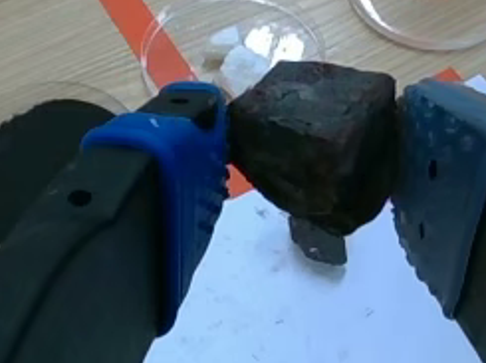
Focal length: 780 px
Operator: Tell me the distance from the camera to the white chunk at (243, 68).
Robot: The depth is 37.3 centimeters.
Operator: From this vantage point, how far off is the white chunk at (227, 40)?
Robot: Roughly 38.5 centimeters from the viewpoint.
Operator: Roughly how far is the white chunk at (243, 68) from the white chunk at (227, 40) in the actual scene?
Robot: My estimate is 2.0 centimeters.
